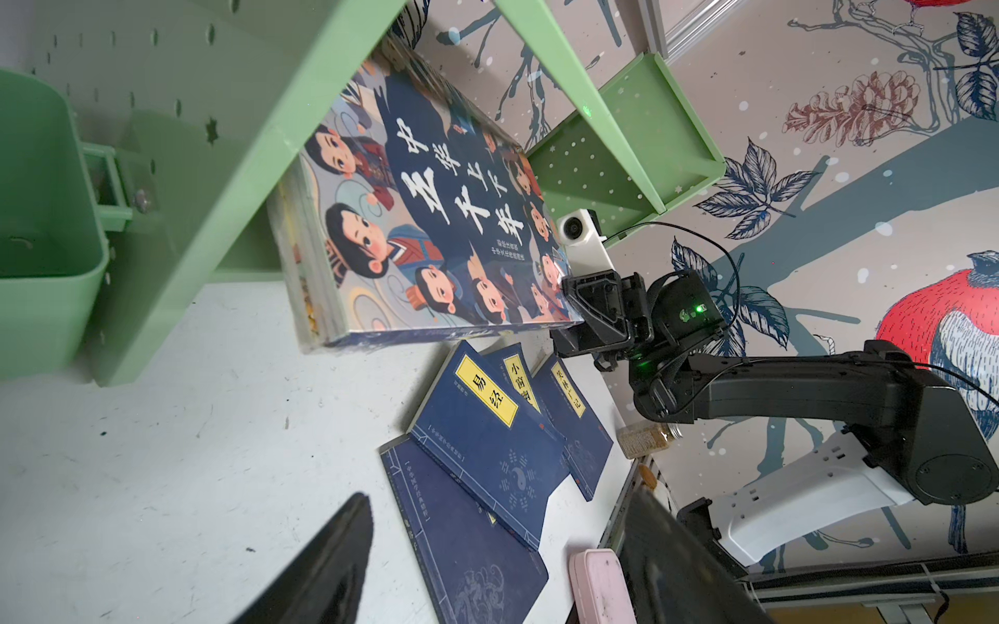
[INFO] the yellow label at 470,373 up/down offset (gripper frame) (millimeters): 163 down
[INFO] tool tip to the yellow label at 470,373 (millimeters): 317
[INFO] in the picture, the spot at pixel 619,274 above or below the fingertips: above
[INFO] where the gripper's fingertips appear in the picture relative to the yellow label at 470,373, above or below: below
